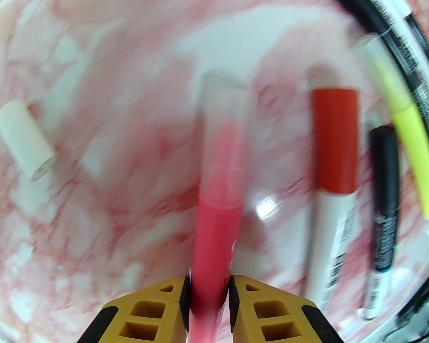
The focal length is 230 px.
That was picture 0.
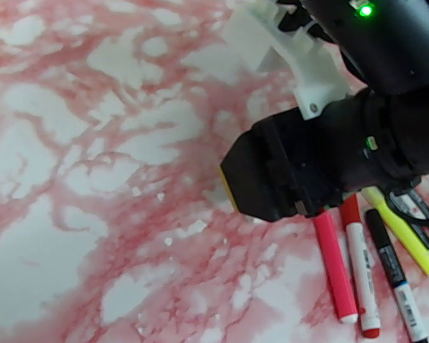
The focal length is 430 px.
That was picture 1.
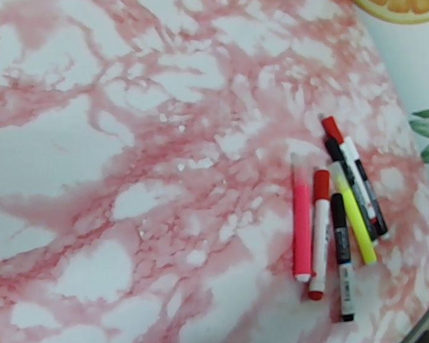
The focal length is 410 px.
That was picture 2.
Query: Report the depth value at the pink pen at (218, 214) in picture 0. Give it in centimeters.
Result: 6.9 cm.
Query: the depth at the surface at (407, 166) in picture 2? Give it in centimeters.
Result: 65.0 cm.
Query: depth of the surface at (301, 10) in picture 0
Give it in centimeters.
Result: 6.5 cm.
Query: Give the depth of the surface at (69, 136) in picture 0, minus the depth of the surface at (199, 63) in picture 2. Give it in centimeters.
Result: -33.1 cm.
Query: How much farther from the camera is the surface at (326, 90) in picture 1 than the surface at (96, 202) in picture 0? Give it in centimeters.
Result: 17.8 cm.
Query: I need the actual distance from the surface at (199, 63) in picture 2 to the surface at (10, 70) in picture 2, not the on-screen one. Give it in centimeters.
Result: 19.0 cm.
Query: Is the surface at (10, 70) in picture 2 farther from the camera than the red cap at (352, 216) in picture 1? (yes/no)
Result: No.
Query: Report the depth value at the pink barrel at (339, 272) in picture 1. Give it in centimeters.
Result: 34.5 cm.
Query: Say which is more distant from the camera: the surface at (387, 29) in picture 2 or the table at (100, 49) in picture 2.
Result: The surface at (387, 29) in picture 2.
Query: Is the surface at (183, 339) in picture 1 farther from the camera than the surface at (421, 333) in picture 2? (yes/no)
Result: No.
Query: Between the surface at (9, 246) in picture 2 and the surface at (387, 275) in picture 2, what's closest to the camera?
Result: The surface at (9, 246) in picture 2.
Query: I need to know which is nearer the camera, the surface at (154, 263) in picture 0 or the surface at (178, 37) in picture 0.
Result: The surface at (178, 37) in picture 0.
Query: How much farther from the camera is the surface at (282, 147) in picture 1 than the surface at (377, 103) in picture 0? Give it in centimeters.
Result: 16.3 cm.
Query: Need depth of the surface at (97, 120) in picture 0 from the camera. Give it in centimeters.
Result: 7.1 cm.
